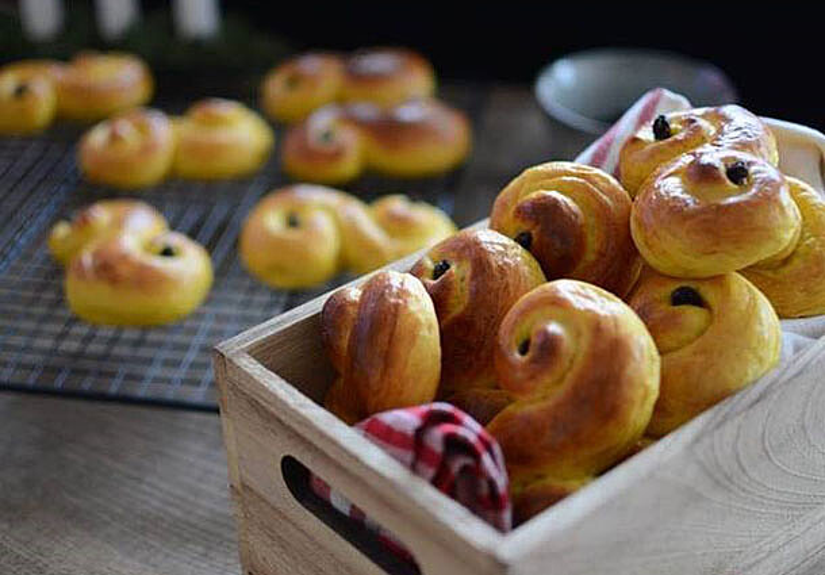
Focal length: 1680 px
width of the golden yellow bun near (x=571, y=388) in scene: 6.5 cm
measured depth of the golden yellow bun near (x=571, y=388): 67.5 cm
